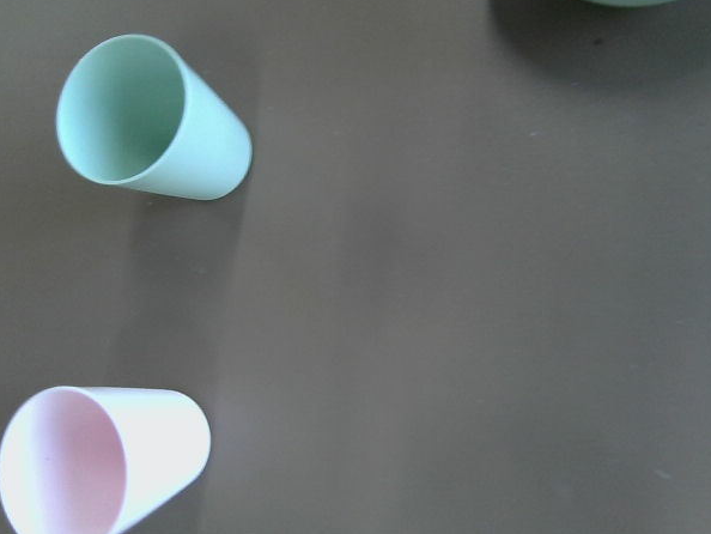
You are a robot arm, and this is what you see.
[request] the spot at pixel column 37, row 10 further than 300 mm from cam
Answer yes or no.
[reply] yes
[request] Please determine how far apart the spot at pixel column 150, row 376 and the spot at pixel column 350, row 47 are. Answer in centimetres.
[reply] 23.3 cm
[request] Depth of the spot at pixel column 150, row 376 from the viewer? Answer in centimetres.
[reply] 34.3 cm
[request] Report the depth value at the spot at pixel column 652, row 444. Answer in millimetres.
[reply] 257 mm
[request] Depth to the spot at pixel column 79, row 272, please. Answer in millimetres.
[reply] 368 mm
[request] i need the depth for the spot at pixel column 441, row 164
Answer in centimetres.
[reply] 30.1 cm
